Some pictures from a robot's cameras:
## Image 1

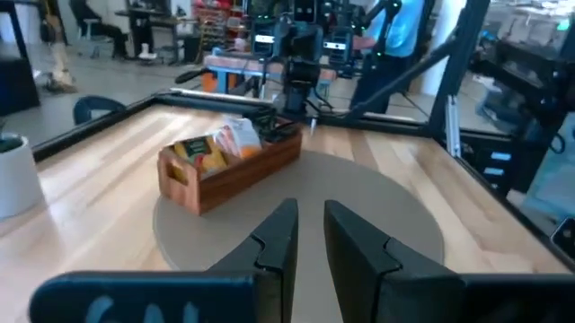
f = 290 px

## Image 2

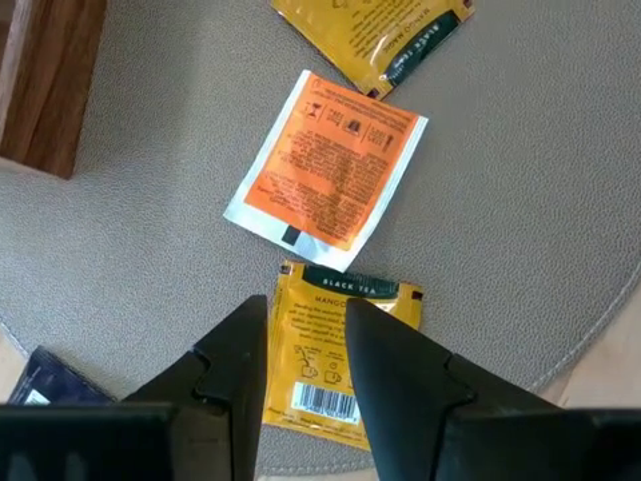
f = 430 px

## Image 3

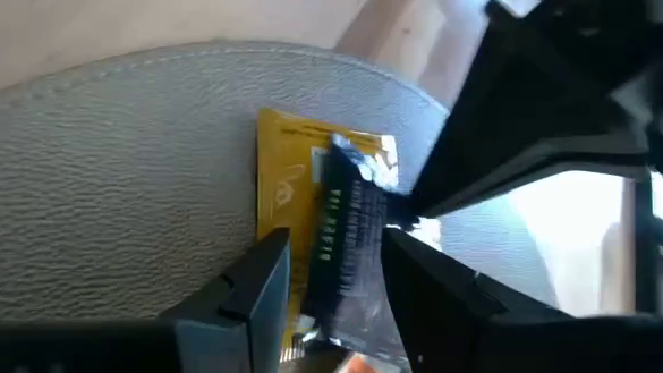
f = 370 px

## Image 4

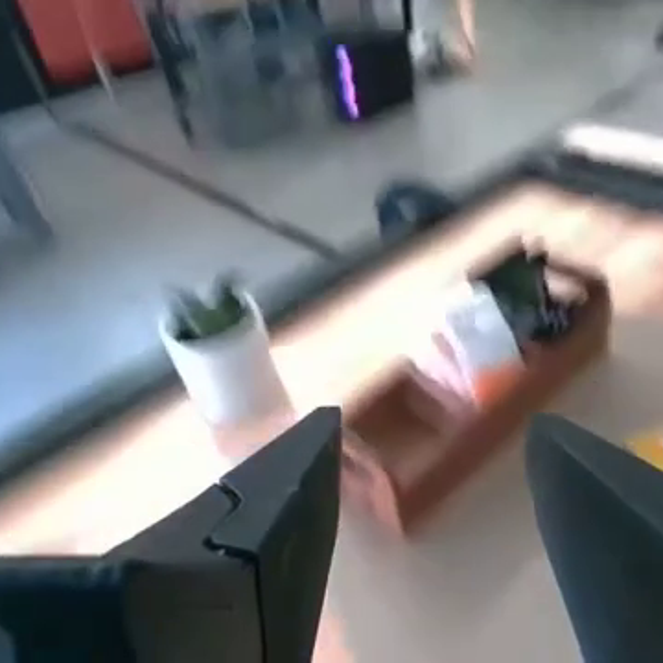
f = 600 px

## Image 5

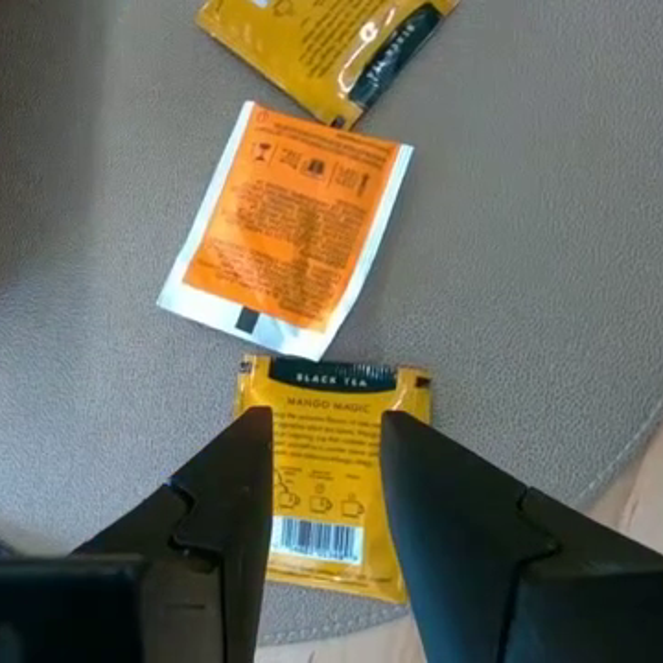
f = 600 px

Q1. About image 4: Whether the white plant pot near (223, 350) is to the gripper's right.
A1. Nope

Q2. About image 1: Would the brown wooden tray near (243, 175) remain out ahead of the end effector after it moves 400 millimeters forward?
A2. Nope

